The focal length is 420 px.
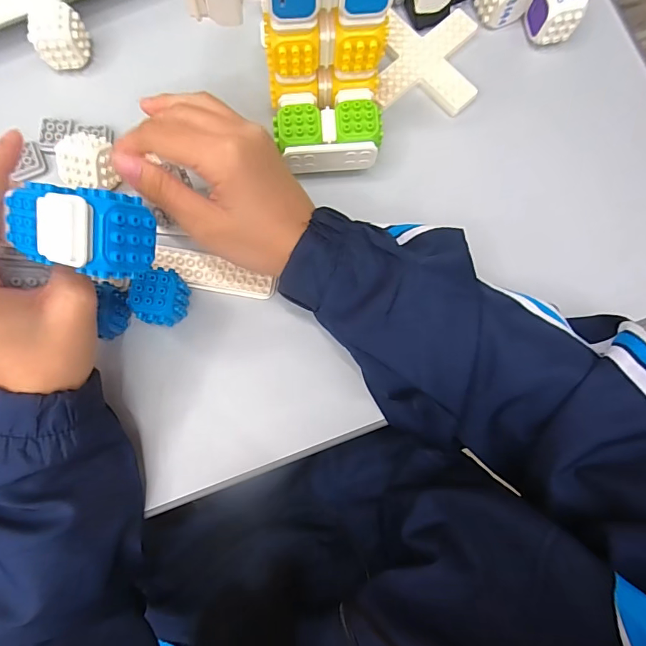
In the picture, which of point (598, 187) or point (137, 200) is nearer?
point (137, 200)

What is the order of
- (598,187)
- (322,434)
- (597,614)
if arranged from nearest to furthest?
1. (597,614)
2. (322,434)
3. (598,187)

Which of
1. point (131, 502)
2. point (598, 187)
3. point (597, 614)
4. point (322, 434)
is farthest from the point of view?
point (598, 187)

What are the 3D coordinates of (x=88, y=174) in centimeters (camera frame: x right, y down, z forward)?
(-16.7, -10.3, 30.3)

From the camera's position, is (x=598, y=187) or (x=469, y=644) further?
(x=598, y=187)

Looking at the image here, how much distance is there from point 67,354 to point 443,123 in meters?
0.32

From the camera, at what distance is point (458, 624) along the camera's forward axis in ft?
0.70

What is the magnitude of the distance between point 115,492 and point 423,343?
0.696 ft

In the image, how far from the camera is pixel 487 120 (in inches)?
14.01

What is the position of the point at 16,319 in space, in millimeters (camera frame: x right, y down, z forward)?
(-153, -1, 204)

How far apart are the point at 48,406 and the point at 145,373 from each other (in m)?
0.09

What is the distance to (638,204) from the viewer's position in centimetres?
35.1

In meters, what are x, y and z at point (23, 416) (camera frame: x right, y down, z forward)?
(-0.161, 0.051, 0.216)

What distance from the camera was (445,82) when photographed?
352 mm

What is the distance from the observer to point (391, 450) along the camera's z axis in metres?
0.35

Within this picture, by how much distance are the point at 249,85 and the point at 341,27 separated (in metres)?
0.10

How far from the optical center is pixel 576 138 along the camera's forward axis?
14.02 inches

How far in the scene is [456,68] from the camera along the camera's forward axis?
35.8 centimetres

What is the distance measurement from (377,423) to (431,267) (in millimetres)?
118

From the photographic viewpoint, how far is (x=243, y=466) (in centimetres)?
29.8

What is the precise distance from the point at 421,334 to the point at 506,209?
0.16 meters

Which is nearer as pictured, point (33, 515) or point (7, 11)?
point (33, 515)

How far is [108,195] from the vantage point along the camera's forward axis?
0.597ft
